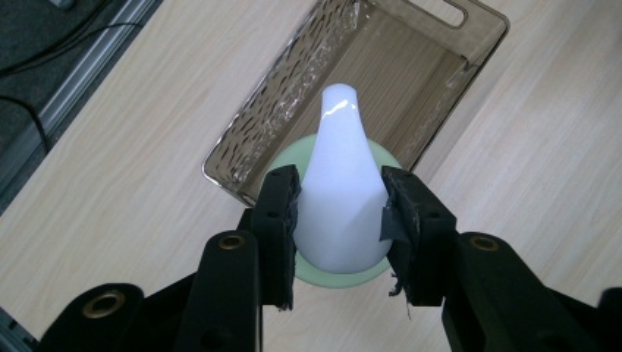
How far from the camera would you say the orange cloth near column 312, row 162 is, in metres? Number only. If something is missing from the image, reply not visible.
not visible
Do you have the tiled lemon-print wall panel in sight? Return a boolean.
False
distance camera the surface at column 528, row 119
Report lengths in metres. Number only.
0.335
